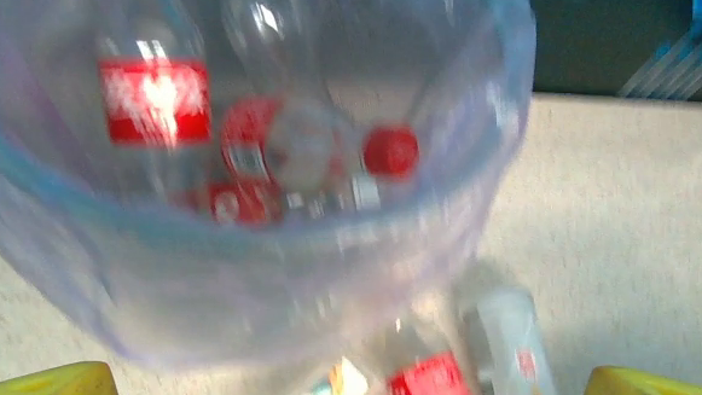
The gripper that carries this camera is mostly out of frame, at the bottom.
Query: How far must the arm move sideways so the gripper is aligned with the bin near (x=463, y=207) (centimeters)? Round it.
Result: 4 cm to the right
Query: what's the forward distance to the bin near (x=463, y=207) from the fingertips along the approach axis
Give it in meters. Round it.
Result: ~0.10 m
